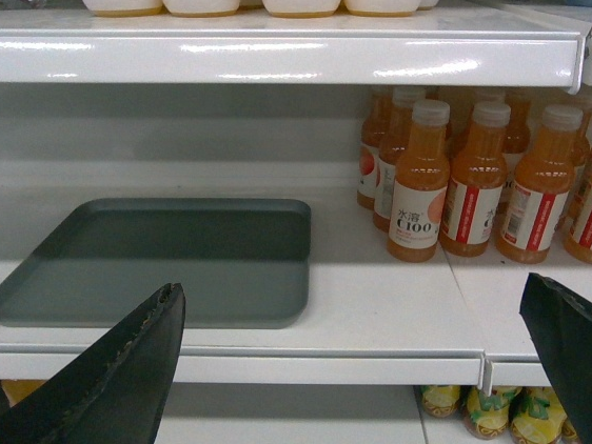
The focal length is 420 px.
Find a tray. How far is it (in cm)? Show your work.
Location: (220, 275)
Endpoints: (21, 263), (308, 263)
Size in pixels = 308 − 21 = 287 px
Real size ≈ 34.3 cm
Depth = focal length × real size / size in pixels = 420 × 34.3 / 287 = 50.2 cm
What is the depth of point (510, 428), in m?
0.605
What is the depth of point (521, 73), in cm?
27.5
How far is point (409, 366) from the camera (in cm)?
41.2
